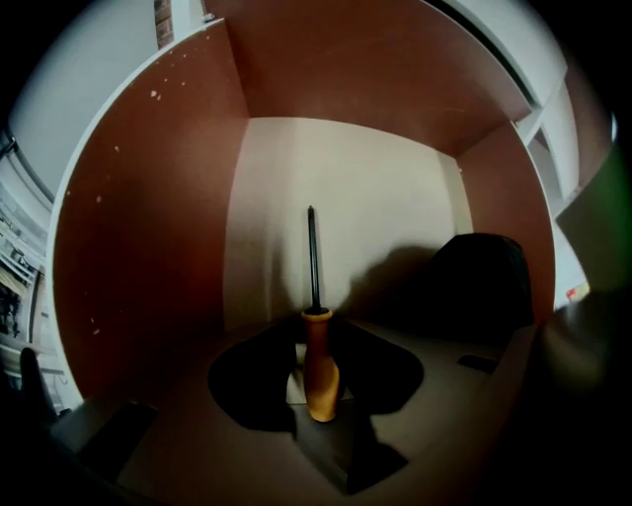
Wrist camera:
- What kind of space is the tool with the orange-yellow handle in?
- A brown, box-like compartment
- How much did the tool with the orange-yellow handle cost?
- Can't tell from the photo
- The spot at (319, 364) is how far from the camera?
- approximately 9 cm
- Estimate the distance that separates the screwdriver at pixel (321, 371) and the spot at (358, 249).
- approximately 9 cm
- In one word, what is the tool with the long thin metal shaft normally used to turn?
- Screws
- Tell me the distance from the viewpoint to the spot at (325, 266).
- approximately 11 cm
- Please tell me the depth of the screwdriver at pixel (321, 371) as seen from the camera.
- approximately 9 cm
